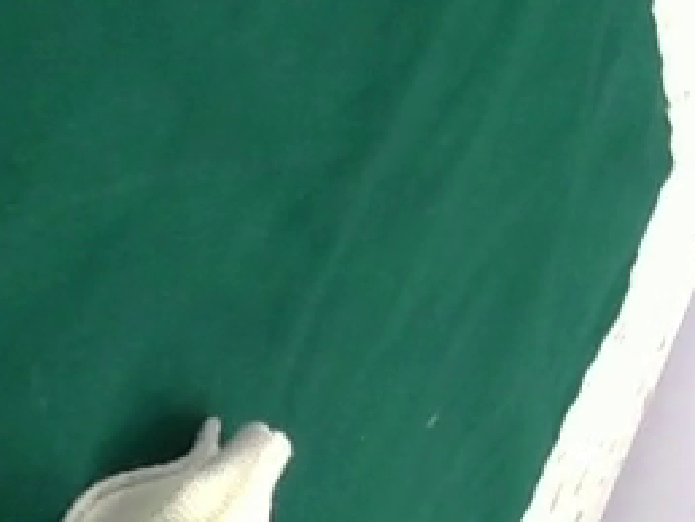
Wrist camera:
- dist the spot at pixel (x=28, y=458) to the spot at pixel (x=523, y=192)?
(1) 5 in
(2) 7 in
- (2) 7 in
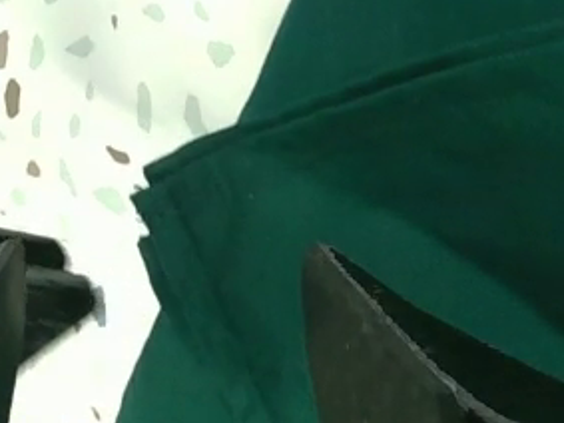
- dist the spot at pixel (x=519, y=114) to the spot at pixel (x=379, y=122)?
- 1 in.
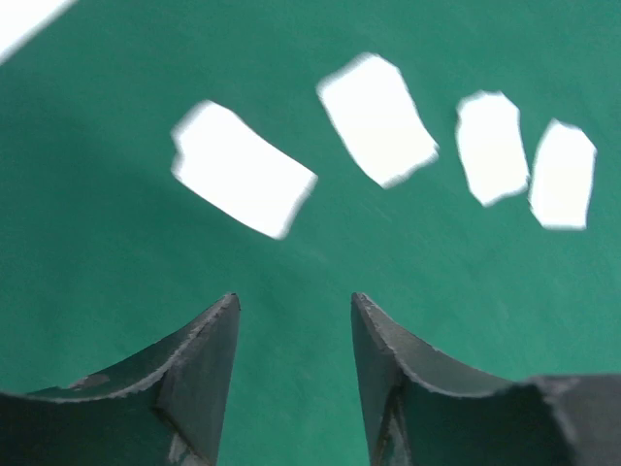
- dist the spot at pixel (x=18, y=443) to the spot at pixel (x=605, y=74)?
(1) 16 in
(2) 29 in
(3) 5 in
(4) 8 in
- (1) 16 in
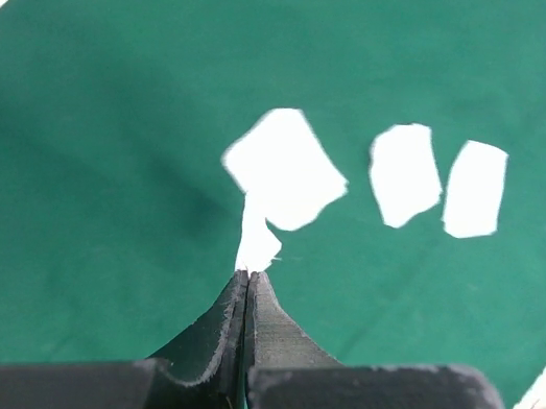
- dist the spot at pixel (x=211, y=49) to the spot at pixel (x=306, y=351)?
(1) 14 in
(2) 7 in
- (2) 7 in
